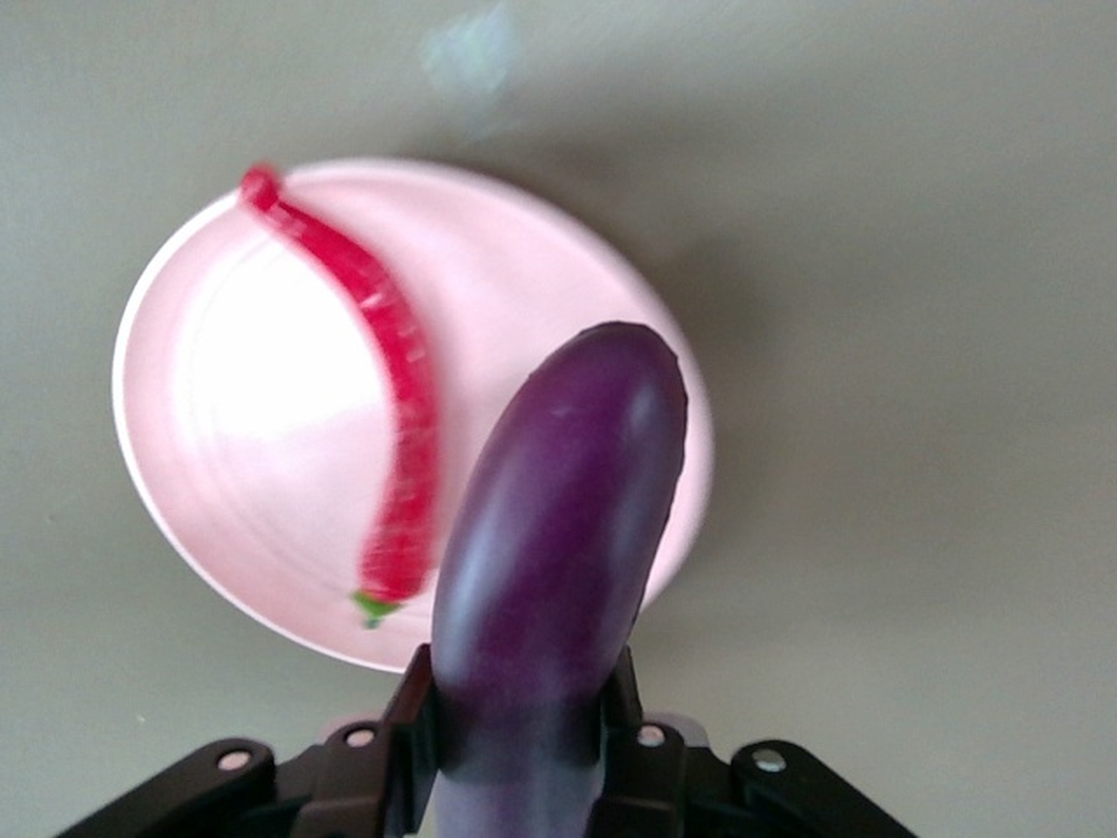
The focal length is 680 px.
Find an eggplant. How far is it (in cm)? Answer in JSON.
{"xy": [568, 498], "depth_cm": 11.4}
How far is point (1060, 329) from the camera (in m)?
0.224
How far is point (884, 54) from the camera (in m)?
0.190
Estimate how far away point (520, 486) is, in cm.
11.7
